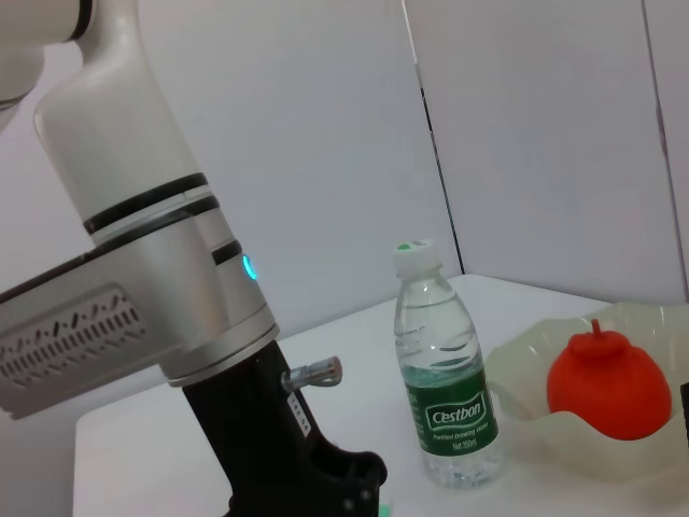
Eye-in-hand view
Operator: Which way do you tap the bottle near x=448, y=399, left or right in this view, to close the gap between it and the orange near x=608, y=377?
Robot: Right
Operator: If the orange near x=608, y=377 were moved slightly leftward in the frame, would it get farther from the bottle near x=448, y=399 in the image?
Robot: No
Operator: Pushing the pale green fruit plate near x=528, y=361 leftward: does that bring it nearer the image centre?
Robot: Yes
